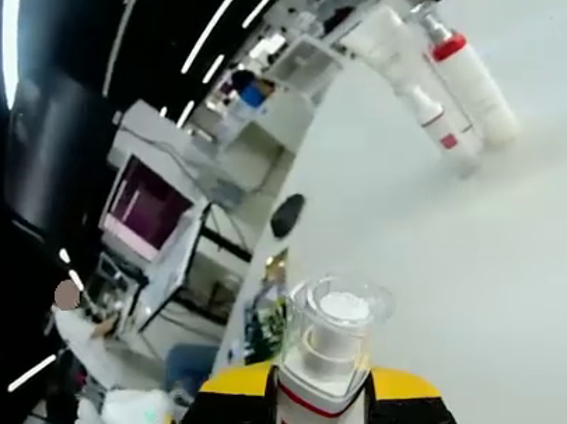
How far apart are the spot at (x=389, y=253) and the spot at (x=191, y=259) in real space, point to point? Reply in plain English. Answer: Straight line: 18.1 in.
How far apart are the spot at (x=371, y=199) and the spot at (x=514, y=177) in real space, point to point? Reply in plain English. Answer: Straight line: 8.3 in.
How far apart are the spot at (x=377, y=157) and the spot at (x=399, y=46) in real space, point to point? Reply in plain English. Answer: Straight line: 9.5 in.
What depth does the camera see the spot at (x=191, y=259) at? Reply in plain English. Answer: That's 24.9 in.
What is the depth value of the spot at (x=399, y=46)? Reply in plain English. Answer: It's roughly 9.2 in from the lens.
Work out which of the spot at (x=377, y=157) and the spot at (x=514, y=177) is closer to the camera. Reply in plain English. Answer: The spot at (x=514, y=177) is nearer the lens.
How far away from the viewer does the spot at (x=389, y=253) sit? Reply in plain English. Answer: Around 12.4 in.
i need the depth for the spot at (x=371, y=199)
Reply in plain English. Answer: Around 16.0 in.
